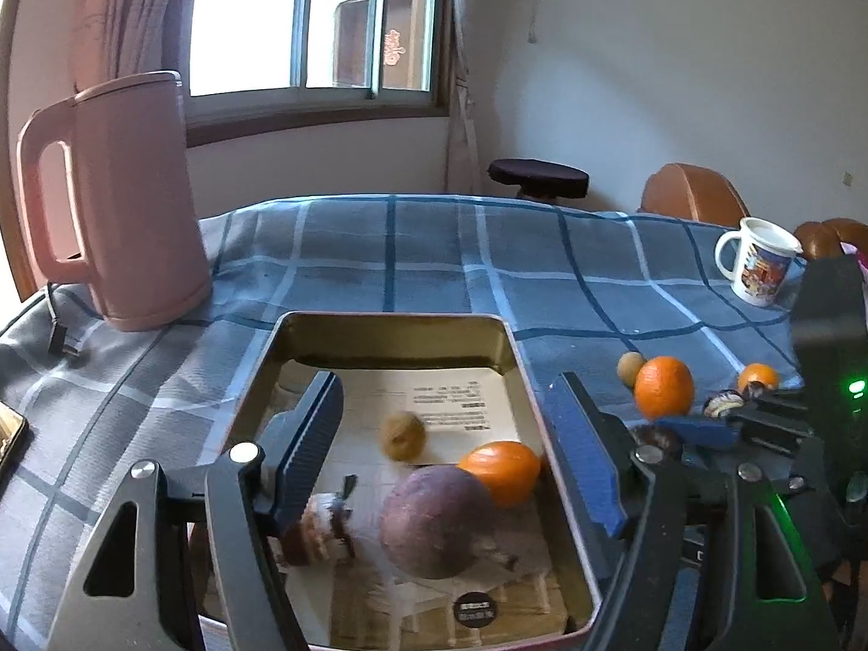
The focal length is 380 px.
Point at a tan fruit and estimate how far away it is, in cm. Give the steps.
Pixel: (404, 436)
Edges: (380, 437), (426, 437)
Size in the image = 426 − 380 = 46 px
True size ≈ 2.4 cm
Depth = focal length × true size ÷ size in the image = 380 × 2.4 ÷ 46 = 19.8 cm
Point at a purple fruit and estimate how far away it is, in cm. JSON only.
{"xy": [437, 521], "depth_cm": 11.4}
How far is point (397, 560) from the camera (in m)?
0.11
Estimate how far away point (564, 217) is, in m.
0.45
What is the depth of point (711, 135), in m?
1.86
